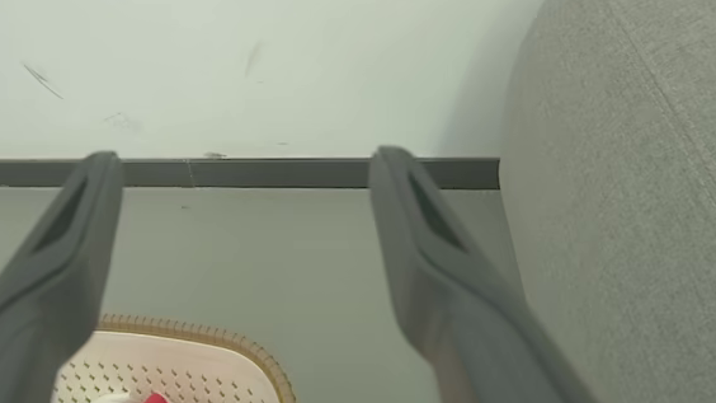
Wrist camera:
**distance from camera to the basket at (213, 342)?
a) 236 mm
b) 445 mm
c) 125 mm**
b

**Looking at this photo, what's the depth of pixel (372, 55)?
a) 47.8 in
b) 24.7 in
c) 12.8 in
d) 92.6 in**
b

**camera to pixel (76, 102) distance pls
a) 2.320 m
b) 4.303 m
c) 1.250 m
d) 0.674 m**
d

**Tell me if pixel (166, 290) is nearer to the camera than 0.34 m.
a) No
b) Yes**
a

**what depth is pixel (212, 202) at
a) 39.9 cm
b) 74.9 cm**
b

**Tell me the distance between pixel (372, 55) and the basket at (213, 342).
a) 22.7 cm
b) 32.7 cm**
b

